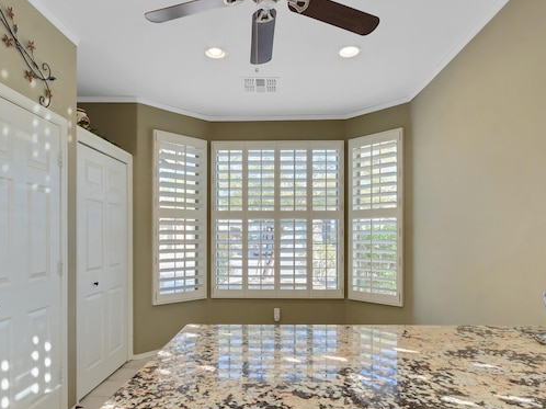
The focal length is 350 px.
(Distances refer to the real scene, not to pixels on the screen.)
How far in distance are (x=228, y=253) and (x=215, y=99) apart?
1771 mm

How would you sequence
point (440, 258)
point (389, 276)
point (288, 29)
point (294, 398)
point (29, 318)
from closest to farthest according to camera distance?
point (294, 398)
point (29, 318)
point (288, 29)
point (440, 258)
point (389, 276)

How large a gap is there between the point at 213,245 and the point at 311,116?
1973mm

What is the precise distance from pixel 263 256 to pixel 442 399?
350cm

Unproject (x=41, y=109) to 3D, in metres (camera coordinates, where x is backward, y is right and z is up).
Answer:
(-2.36, -1.51, 0.62)

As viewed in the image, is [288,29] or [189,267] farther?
[189,267]

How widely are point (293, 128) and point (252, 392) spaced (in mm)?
3818

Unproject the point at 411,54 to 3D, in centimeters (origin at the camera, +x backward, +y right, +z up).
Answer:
(-293, 112, 120)

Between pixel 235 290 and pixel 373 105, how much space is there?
2.68 m

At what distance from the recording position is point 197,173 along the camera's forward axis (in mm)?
4275

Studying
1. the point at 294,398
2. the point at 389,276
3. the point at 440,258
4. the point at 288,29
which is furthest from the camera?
the point at 389,276

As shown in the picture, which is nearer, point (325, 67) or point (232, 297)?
point (325, 67)

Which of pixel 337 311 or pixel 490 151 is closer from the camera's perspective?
pixel 490 151

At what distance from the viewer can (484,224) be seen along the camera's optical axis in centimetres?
237

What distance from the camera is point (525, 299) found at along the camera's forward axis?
192 centimetres

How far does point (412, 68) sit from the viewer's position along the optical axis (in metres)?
3.18

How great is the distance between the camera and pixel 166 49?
285 centimetres

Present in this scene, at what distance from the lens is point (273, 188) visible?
4.34 metres

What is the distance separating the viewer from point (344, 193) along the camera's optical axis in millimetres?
4321

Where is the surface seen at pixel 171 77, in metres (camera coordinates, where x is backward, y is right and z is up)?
(-3.35, -0.93, 1.16)

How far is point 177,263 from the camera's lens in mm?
3998

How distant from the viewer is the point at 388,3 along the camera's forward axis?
2311 mm

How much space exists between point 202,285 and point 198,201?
101 centimetres
